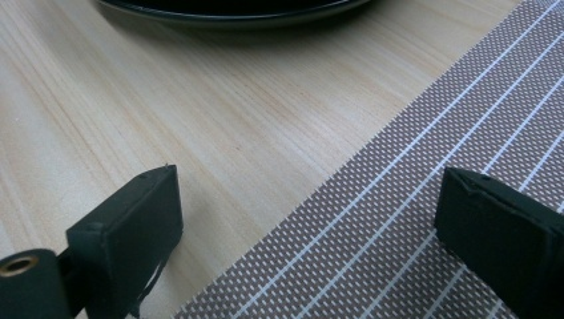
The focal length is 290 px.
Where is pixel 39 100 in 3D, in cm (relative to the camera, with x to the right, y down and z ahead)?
(-10.6, -2.6, 12.6)

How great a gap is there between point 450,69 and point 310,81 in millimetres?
65

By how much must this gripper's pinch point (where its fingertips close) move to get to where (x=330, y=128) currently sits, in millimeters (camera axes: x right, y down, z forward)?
(11, -19, 5)

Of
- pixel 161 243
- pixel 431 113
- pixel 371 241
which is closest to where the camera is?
pixel 161 243

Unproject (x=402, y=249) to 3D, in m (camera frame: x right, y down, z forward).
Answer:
(0.040, 0.030, 0.094)

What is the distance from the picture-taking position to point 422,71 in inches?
5.19

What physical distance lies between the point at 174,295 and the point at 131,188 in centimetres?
4.0

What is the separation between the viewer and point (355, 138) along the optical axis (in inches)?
4.53

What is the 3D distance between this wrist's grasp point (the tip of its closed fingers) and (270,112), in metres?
0.031

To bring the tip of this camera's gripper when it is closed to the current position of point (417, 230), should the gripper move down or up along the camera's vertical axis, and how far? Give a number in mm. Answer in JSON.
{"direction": "down", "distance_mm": 18}

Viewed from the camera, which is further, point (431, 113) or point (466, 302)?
point (431, 113)

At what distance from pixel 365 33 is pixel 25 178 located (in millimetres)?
159

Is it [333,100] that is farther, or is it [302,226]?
[333,100]

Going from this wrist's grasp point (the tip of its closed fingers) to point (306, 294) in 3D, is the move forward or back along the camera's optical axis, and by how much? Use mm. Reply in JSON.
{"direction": "back", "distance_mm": 24}

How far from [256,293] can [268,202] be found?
0.097ft

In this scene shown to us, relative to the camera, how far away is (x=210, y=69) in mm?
133

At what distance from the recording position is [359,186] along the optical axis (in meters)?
0.105

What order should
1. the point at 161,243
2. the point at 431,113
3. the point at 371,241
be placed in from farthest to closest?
the point at 431,113, the point at 371,241, the point at 161,243

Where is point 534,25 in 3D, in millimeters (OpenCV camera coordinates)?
(126, -67, 144)

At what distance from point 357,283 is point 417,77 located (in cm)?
9.4

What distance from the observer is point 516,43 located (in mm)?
139

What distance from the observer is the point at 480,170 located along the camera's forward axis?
0.353ft

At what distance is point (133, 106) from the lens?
0.405 ft

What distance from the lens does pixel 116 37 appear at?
144mm

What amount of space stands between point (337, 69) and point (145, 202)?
101 millimetres

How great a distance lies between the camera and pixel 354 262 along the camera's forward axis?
0.093 metres

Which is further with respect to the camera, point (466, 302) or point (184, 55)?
point (184, 55)
